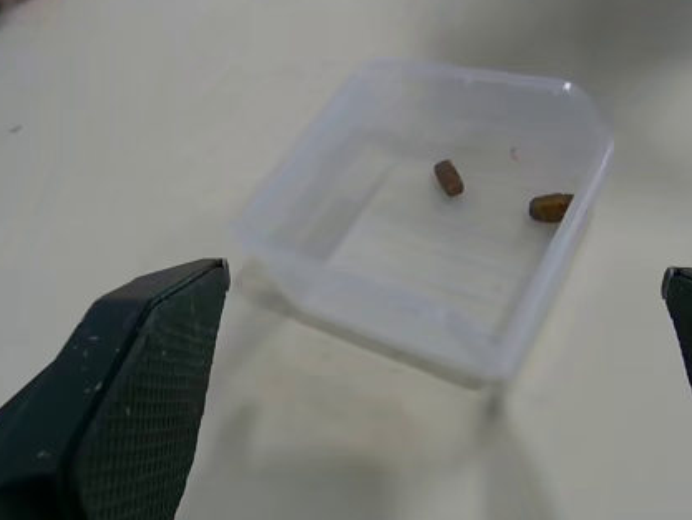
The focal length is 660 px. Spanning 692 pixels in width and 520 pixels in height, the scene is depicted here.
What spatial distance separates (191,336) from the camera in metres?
0.09

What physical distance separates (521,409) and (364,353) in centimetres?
5.8

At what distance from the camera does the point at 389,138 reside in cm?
29.4

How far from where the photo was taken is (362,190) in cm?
27.9

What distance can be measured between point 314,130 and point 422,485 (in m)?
0.18

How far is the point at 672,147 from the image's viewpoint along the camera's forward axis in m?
0.23

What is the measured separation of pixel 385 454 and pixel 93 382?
0.479 ft

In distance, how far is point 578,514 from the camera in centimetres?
16.8

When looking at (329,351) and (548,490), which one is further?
(329,351)

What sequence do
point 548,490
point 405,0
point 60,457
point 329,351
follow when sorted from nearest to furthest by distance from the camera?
point 60,457 → point 548,490 → point 329,351 → point 405,0

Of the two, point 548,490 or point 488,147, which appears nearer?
point 548,490

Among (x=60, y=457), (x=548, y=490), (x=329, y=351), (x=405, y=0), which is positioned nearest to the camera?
(x=60, y=457)

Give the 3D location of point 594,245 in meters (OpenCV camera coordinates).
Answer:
(0.086, -0.005, 0.219)

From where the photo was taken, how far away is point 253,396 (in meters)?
0.23

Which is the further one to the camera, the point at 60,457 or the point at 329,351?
the point at 329,351

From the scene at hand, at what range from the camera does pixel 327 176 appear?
0.959 ft

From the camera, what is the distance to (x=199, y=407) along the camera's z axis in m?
0.09

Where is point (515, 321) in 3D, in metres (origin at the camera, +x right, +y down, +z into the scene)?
(0.056, 0.020, 0.212)

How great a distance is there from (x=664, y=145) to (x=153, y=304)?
215 mm

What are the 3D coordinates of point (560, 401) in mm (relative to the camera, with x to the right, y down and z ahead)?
(64, 42, 190)

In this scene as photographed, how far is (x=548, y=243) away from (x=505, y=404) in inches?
2.47

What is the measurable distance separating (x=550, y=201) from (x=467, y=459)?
0.10 m

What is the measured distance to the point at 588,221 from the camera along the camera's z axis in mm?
226
